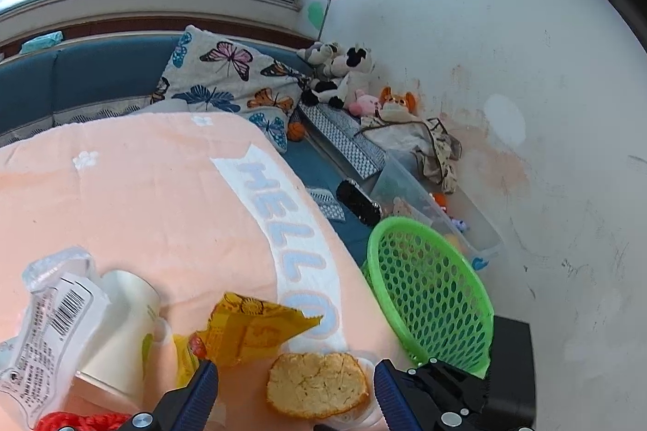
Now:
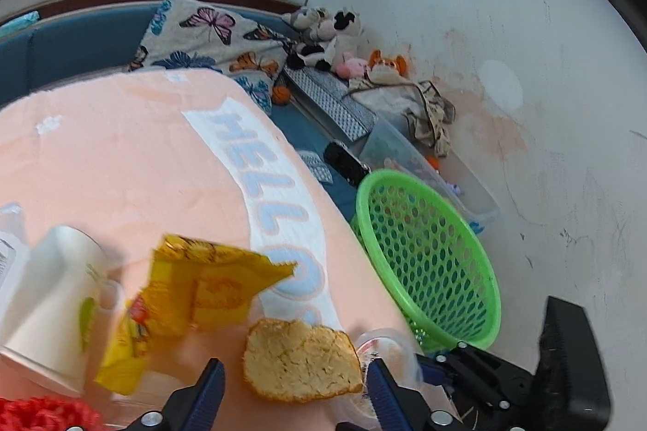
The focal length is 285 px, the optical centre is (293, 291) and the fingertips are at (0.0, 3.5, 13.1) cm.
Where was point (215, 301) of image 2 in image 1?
[258, 342]
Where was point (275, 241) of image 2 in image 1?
[297, 287]
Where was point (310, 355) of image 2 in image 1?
[326, 379]
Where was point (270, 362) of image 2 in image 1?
[292, 388]
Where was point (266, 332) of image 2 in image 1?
[286, 365]
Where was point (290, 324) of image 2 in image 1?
[303, 356]
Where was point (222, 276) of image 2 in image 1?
[266, 324]
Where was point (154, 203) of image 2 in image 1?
[193, 250]
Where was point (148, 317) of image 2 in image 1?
[206, 353]
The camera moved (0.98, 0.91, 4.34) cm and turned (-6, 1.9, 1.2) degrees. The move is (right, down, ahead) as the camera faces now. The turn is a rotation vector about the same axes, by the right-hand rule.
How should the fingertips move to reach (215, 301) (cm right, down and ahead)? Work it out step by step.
In image 1: (258, 342)
Lens distortion: small
With the camera's turn undone = (258, 342) rotated by (6, -1.9, -1.2) degrees = (250, 313)
Parallax in x = 250 − 215 = 35 px
Pixels from centre = 250 − 293 = -43 px
Depth = (focal length × move right − pixels from centre × move ahead) / parallax = (285 × 0.98 − (-43) × 4.34) / 35 = (279.3 − (-186.62)) / 35 = 465.92 / 35 = 13.3 cm
Right of the camera ≈ -3.8 cm
Down from the camera ≈ 0.5 cm
Offset = (right, down, depth) − fingertips = (-3.8, 0.5, 13.3) − (0.0, 3.5, 13.1) = (-3.8, -3.0, 0.2) cm
Between the fingers? no
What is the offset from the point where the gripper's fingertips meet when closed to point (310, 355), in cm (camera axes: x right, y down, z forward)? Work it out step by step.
In image 1: (326, 379)
Lens distortion: small
With the camera's turn undone = (326, 379) rotated by (6, -1.9, -1.2) degrees = (317, 346)
Parallax in y = 346 − 355 = -9 px, too small to triangulate
Estimated depth ≈ 17.4 cm
Right of the camera = (x − centre x) × depth / focal length = (310 − 293) × 17.4 / 285 = 1.0 cm
Down from the camera = (y − centre y) × depth / focal length = (355 − 291) × 17.4 / 285 = 3.9 cm
Offset = (right, down, depth) − fingertips = (1.0, 3.9, 17.4) − (0.0, 3.5, 13.1) = (1.0, 0.4, 4.3) cm
Between the fingers? no
